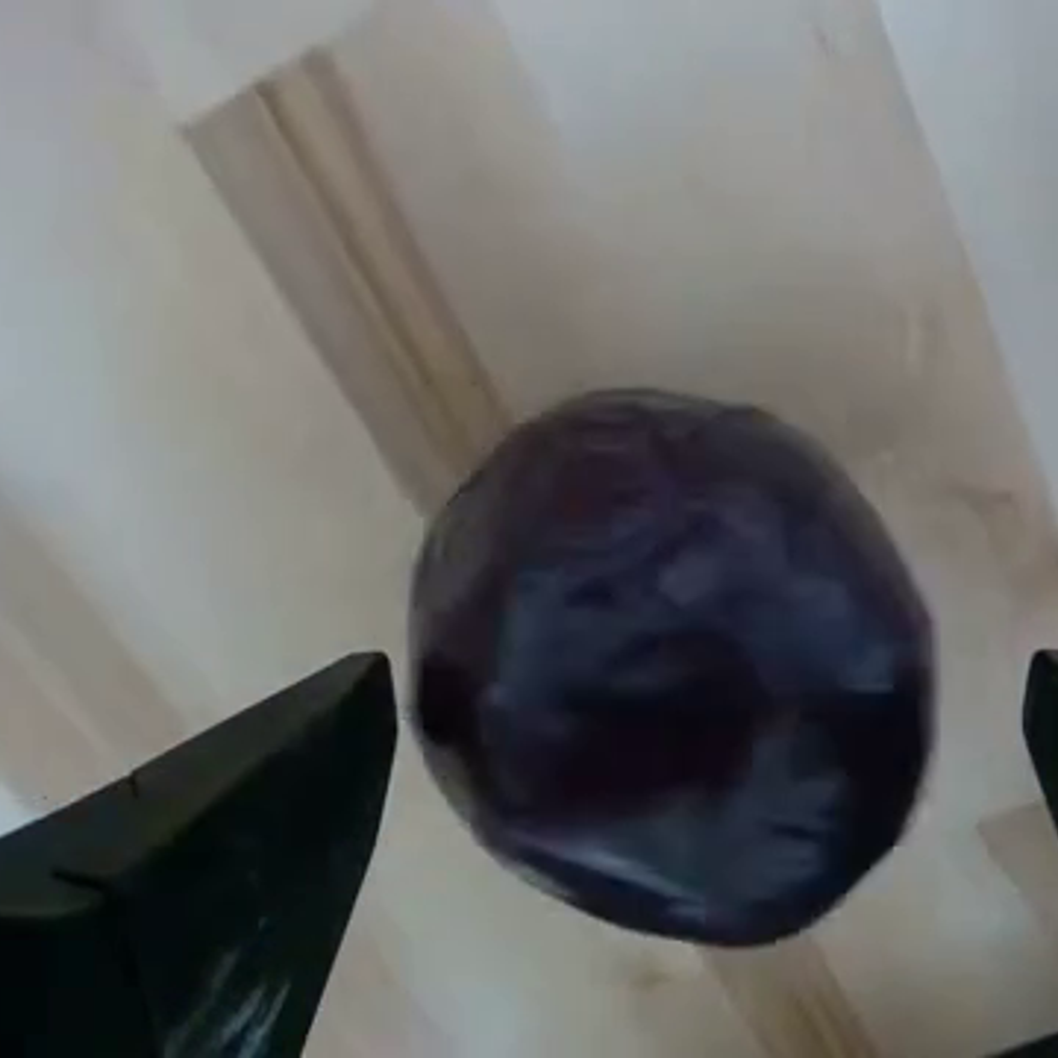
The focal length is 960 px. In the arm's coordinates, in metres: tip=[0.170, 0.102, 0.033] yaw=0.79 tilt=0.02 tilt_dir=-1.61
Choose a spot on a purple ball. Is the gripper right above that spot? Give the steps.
Purple ball: pixel (674, 621)
Where the gripper would land: (719, 696)
Offset right in the image ~ -0.006 m
Offset up in the image ~ 0.013 m
Image right, in the arm's axes = (cos(yaw), sin(yaw)) = (cos(0.79), sin(0.79)) = (0.704, 0.710)
Image up, in the arm's axes = (-sin(yaw), cos(yaw)) = (-0.710, 0.704)
Move = offset right * image right + offset up * image up = -0.006 * (0.704, 0.710) + 0.013 * (-0.710, 0.704) = (-0.013, 0.005) m
Goal = tip + move = (0.170, 0.102) + (-0.013, 0.005) = (0.157, 0.107) m
Distance to move = sqrt((-0.013)**2 + 0.005**2) = 0.014 m
Lined up (within 0.02 m)? 0.014 < 0.02, so yes
